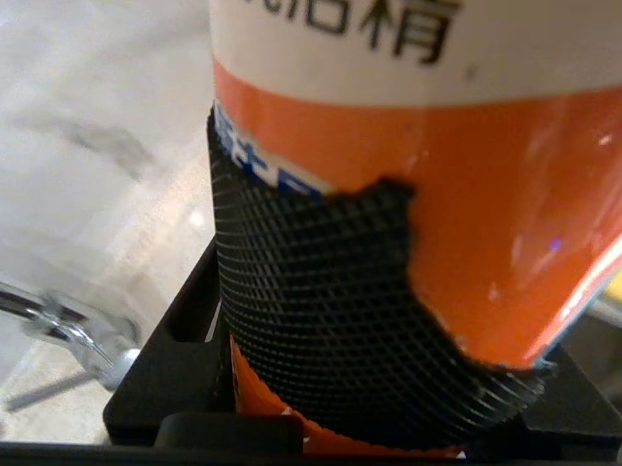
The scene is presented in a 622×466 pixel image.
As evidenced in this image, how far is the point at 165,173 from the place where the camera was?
451 millimetres

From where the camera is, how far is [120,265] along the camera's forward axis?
44.8 cm

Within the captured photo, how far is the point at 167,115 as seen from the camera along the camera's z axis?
0.43 meters

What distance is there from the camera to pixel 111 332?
1.259ft

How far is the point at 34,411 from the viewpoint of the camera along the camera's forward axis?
17.24 inches

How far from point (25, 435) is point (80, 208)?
0.834 ft

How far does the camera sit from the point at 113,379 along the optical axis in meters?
0.37

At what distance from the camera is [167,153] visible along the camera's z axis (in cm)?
44.6

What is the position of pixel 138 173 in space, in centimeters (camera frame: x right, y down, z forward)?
(-17.6, -6.1, 42.6)

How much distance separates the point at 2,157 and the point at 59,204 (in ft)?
0.20

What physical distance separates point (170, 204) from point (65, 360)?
0.20 m

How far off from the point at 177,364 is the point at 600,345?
0.40m

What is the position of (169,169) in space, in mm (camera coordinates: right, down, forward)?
(-153, -68, 453)

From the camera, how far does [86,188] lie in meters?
0.39

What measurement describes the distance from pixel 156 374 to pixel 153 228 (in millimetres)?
409

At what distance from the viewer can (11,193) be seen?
0.34m

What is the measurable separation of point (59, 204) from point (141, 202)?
8.1 cm

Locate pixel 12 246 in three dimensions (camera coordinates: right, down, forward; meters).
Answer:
(-0.260, 0.012, 0.359)
